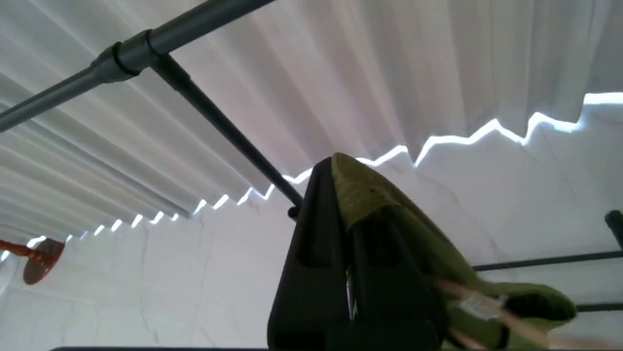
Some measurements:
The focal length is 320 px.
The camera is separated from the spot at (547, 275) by 1.006 meters.
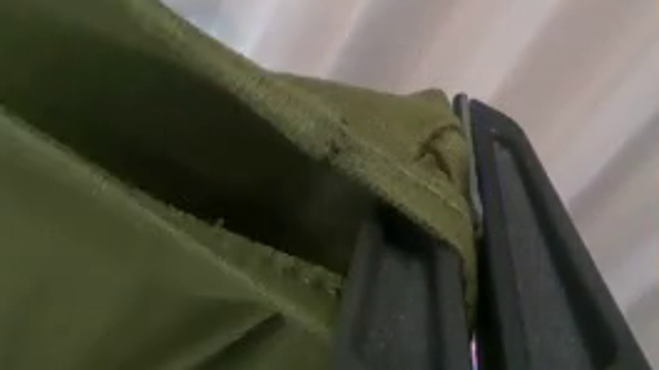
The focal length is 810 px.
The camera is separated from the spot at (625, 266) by 1.240 meters.
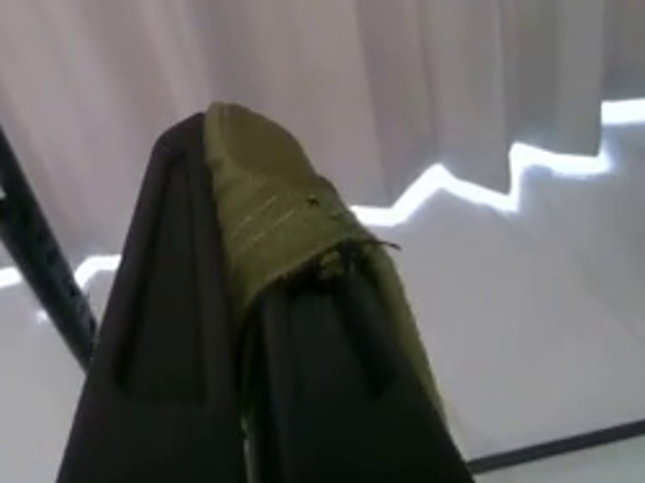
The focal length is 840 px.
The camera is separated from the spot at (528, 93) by 1.532 meters.
